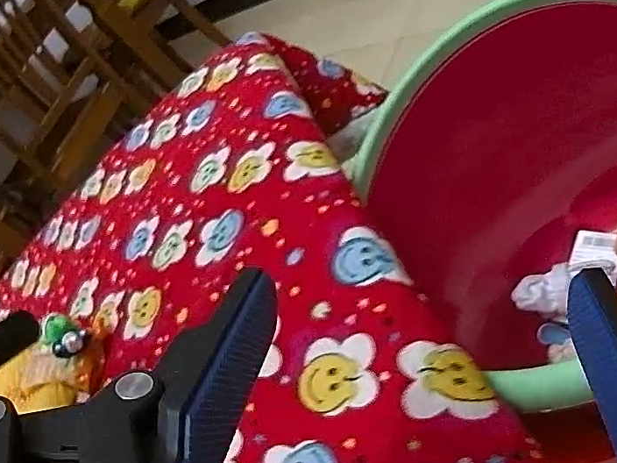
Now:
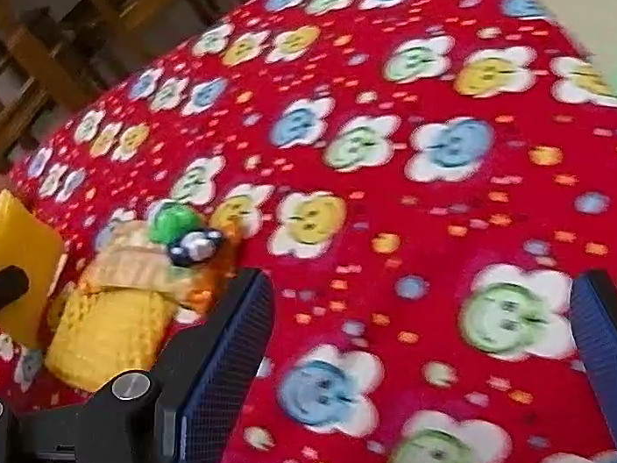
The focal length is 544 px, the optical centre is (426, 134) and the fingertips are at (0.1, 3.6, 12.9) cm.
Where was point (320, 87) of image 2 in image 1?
[153, 208]
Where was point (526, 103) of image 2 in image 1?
[264, 189]
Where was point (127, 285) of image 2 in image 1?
[42, 382]
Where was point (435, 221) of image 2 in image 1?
[205, 292]
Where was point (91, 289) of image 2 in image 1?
[23, 393]
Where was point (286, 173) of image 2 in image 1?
[132, 279]
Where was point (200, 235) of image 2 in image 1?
[72, 334]
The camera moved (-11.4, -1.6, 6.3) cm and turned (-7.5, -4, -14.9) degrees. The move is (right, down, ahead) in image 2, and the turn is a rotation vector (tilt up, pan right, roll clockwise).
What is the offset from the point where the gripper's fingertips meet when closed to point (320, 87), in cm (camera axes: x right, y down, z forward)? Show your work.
In image 1: (153, 208)
Lens distortion: too large to triangulate
Depth ≈ 31.0 cm
Right of the camera ≈ -6.2 cm
Down from the camera ≈ -2.8 cm
Offset = (right, down, depth) - fingertips = (-6.2, -2.8, 31.0) - (0.1, 3.6, 12.9) = (-6.3, -6.4, 18.1) cm
Between the fingers? no
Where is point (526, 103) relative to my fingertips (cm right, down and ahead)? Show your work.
In image 1: (264, 189)
Lens distortion: small
Without the rotation = (264, 189) rotated by (7.5, 4, 14.9) degrees = (305, 80)
Disparity in x = 305 - 526 = -221 px
Pixels from centre = 305 - 426 = -121 px
Depth = (focal length * move right - pixels from centre * move ahead) / disparity = (544 * (-11.4) - (-121) * 6.3) / (-221) = (-6201.6 - (-762.3)) / (-221) = -5439.3 / (-221) = 24.6 cm
Right of the camera = (x - centre x) * depth / focal length = (526 - 426) * 24.6 / 544 = 4.5 cm
Down from the camera = (y - centre y) * depth / focal length = (103 - 134) * 24.6 / 544 = -1.4 cm
Offset = (right, down, depth) - fingertips = (4.5, -1.4, 24.6) - (0.1, 3.6, 12.9) = (4.4, -5.0, 11.7) cm
Between the fingers? no
